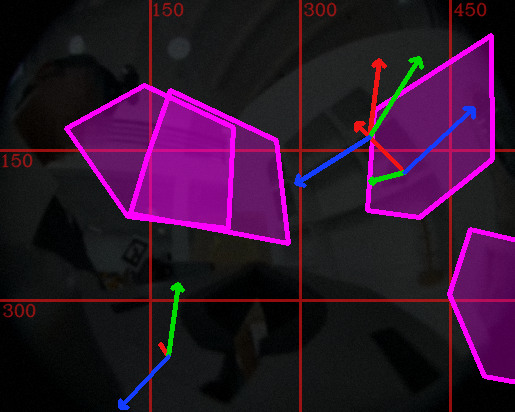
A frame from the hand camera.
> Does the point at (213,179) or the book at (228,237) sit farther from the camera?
The point at (213,179)
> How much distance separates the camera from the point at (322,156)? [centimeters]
86.9 centimeters
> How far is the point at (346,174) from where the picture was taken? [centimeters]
72.6 centimeters
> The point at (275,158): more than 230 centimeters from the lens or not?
No
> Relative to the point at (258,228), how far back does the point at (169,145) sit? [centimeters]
178.9 centimeters
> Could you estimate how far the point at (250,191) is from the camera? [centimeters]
162.0 centimeters
